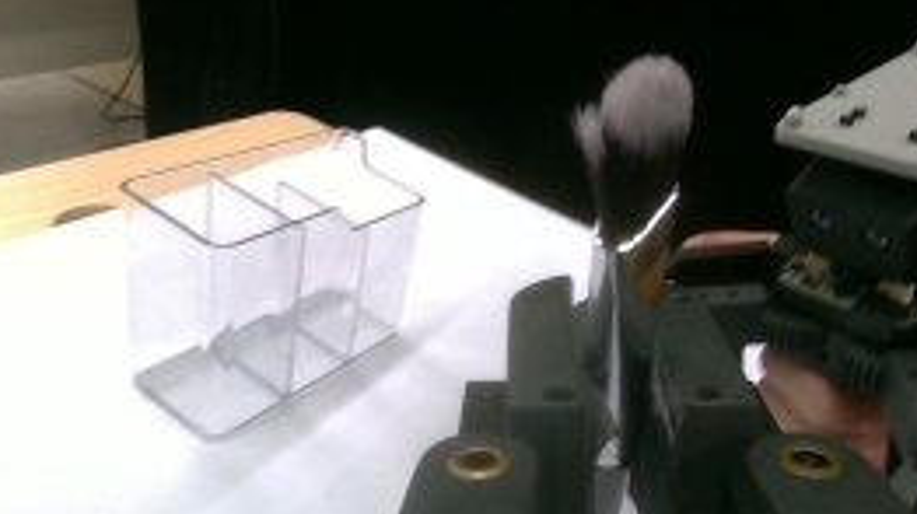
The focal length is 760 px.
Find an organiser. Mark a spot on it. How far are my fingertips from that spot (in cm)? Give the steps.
Where the fingertips would meet: at (594, 345), depth ≈ 11.4 cm
Organiser: at (274, 229), depth ≈ 29.7 cm
Ahead = object depth - fingertip depth = 29.7 - 11.4 = 18.3 cm
Right of the fingertips ≈ -10.9 cm
Down from the fingertips ≈ -3.3 cm
Straight-line distance = √(ahead² + right² + down²) = √(18.3² + (-10.9)² + (-3.3)²) = 21.6 cm
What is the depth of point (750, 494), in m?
0.069
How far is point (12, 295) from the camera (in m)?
0.372
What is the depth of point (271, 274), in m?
0.306
